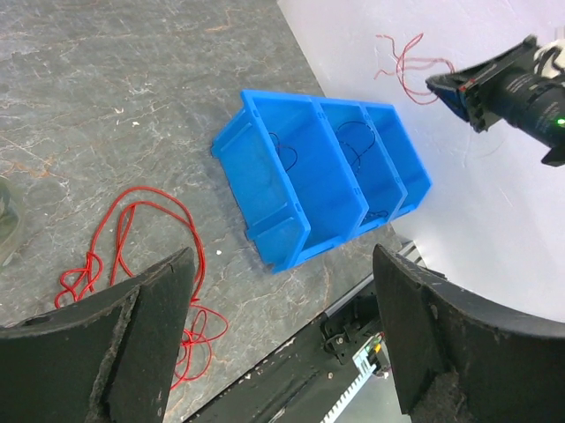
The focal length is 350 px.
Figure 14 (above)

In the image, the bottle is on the left.
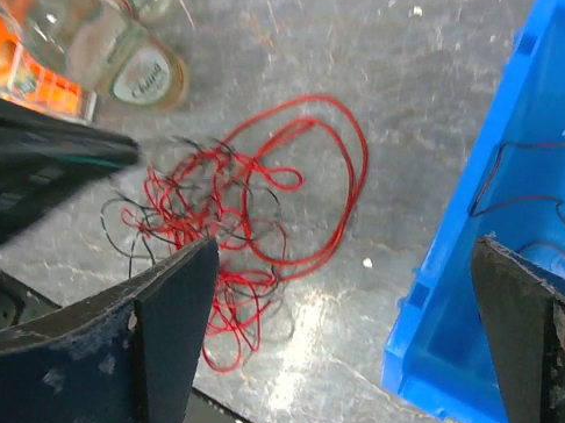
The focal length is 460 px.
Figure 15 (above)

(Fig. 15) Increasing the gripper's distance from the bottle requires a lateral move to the right.
